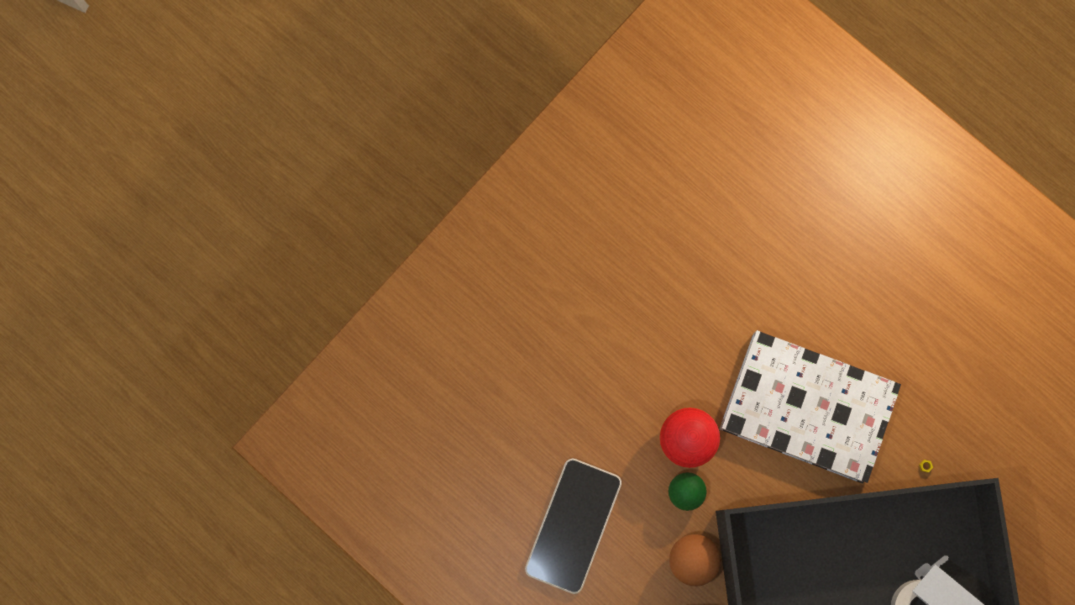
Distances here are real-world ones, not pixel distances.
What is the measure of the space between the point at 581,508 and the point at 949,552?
1.368 feet

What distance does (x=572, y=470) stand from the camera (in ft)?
5.167

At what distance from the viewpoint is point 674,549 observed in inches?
60.27

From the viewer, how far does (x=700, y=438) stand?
4.998 ft

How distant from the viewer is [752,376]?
1576 millimetres

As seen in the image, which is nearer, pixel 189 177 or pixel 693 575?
pixel 693 575

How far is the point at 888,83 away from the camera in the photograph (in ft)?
5.432

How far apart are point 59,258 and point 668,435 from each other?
122.4cm

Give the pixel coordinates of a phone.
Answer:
(573, 526)

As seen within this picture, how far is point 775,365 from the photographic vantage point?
157.8 centimetres

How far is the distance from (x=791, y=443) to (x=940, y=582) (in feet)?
0.713

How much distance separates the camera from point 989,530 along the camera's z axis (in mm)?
1542

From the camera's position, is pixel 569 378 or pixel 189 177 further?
pixel 189 177

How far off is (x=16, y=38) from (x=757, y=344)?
1456 millimetres

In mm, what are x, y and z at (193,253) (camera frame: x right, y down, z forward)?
(-568, -81, 2296)

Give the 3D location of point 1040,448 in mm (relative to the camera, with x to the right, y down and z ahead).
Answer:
(575, 166, 1588)

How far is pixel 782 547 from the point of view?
61.69 inches

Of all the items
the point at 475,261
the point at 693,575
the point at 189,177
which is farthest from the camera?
the point at 189,177
